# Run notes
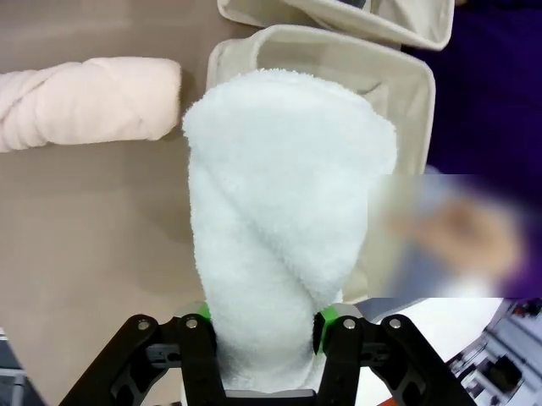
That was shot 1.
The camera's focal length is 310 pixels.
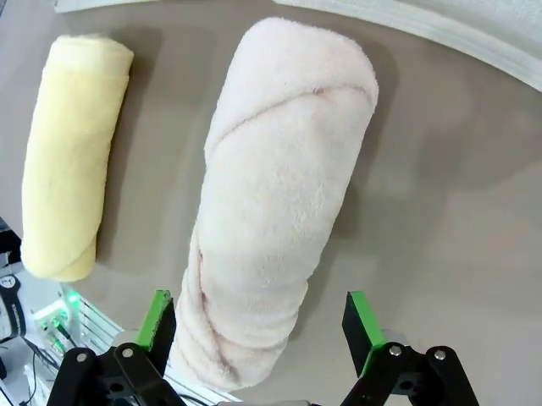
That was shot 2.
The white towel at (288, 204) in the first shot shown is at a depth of 9.2 centimeters.
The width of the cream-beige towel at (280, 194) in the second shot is 6.8 centimeters.
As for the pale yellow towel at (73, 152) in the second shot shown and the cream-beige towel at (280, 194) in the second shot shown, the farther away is the pale yellow towel.
